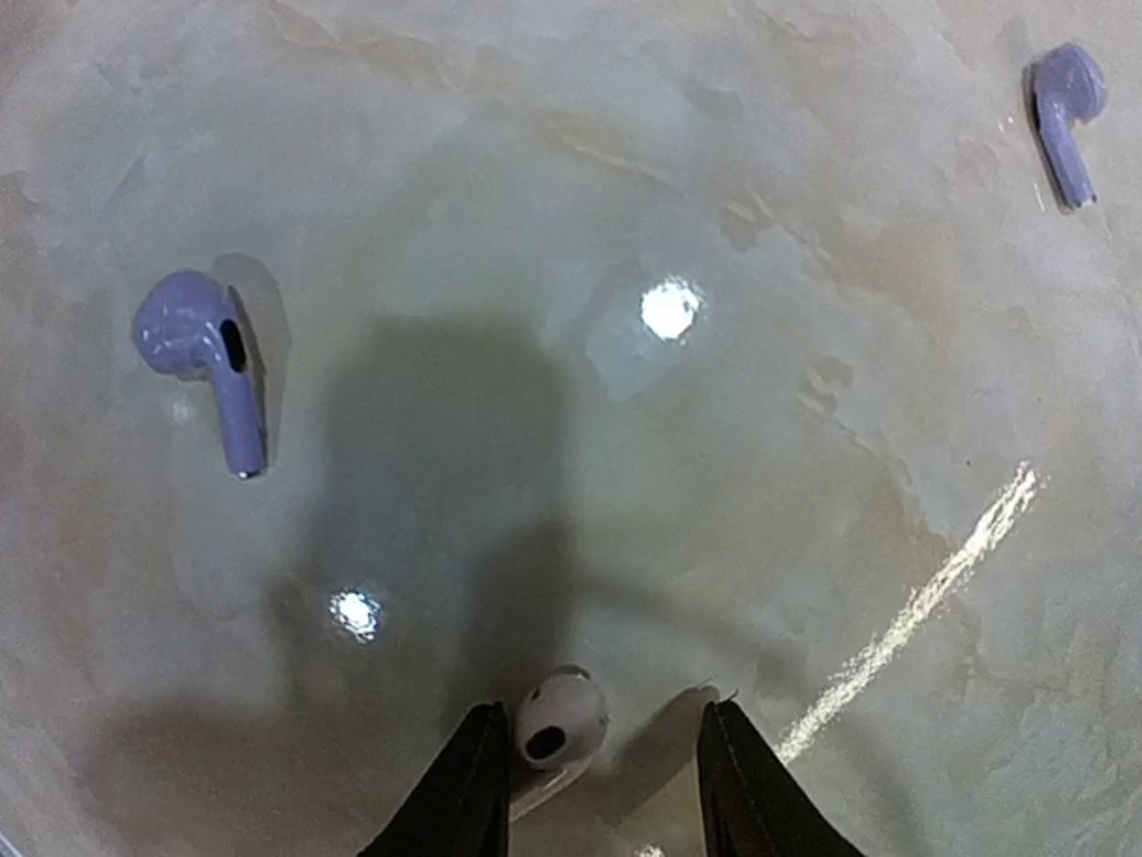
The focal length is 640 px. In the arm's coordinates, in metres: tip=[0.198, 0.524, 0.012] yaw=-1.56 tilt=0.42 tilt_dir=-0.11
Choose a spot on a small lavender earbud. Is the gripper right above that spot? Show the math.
Small lavender earbud: at (186, 331)
Where the gripper would land: (603, 729)
Error right in the image ≈ -0.059 m
Error up in the image ≈ 0.065 m
Image right, in the arm's axes = (cos(yaw), sin(yaw)) = (cos(-1.56), sin(-1.56)) = (0.011, -1.000)
Image up, in the arm's axes = (-sin(yaw), cos(yaw)) = (1.000, 0.011)
Move = error right * image right + error up * image up = -0.059 * (0.011, -1.000) + 0.065 * (1.000, 0.011) = (0.064, 0.060) m
New position = tip + move = (0.198, 0.524) + (0.064, 0.060) = (0.262, 0.584) m
Length of the move = sqrt(0.064^2 + 0.060^2) = 0.088 m
Lined up (within 0.02 m)? 0.088 >= 0.02, so no
